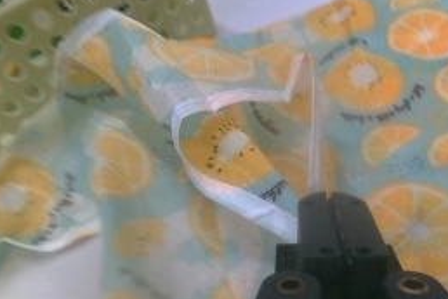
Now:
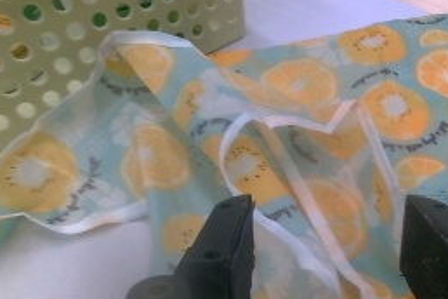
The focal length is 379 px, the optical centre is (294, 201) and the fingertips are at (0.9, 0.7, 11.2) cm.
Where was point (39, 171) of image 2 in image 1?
[17, 195]
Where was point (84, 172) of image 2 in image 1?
[61, 190]
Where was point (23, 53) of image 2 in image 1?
out of view
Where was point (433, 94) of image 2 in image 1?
[406, 58]
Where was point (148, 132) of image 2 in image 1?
[106, 141]
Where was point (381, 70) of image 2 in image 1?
[349, 41]
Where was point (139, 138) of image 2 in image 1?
[97, 148]
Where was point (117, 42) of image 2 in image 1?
[69, 53]
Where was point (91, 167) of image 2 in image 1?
[68, 183]
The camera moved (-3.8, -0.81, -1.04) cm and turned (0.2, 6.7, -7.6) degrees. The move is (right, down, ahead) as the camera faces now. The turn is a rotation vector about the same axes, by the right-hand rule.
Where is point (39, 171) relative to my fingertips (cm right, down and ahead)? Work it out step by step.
In image 1: (17, 195)
Lens distortion: small
With the camera's turn undone = (17, 195) rotated by (-0.2, -6.7, 7.6) degrees = (-54, 152)
Disparity in x = -54 - 39 = -93 px
Pixels from centre = -54 - 294 = -348 px
Depth = (focal length · move right - pixels from centre · move ahead) / disparity = (379 · (-3.8) - (-348) · (-1.04)) / (-93) = (-1440.2 - 361.92) / (-93) = -1802.12 / (-93) = 19.4 cm
Right of the camera ≈ -13.2 cm
Down from the camera ≈ -1.5 cm
From the fingertips = (right, down, depth) - fingertips = (-13.2, -1.5, 19.4) - (0.9, 0.7, 11.2) = (-14.1, -2.2, 8.2) cm
Between the fingers? no
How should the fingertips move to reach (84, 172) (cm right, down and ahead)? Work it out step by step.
In image 1: (61, 190)
Lens distortion: small
With the camera's turn undone = (61, 190) rotated by (-0.2, -6.7, 7.6) degrees = (-1, 154)
Disparity in x = -1 - 84 = -85 px
Pixels from centre = -1 - 294 = -295 px
Depth = (focal length · move right - pixels from centre · move ahead) / disparity = (379 · (-3.8) - (-295) · (-1.04)) / (-85) = (-1440.2 - 306.8) / (-85) = -1747 / (-85) = 20.6 cm
Right of the camera = (x - centre x) · depth / focal length = (84 - 294) · 20.6 / 379 = -11.4 cm
Down from the camera = (y - centre y) · depth / focal length = (172 - 201) · 20.6 / 379 = -1.6 cm
From the fingertips = (right, down, depth) - fingertips = (-11.4, -1.6, 20.6) - (0.9, 0.7, 11.2) = (-12.3, -2.3, 9.4) cm
Between the fingers? no
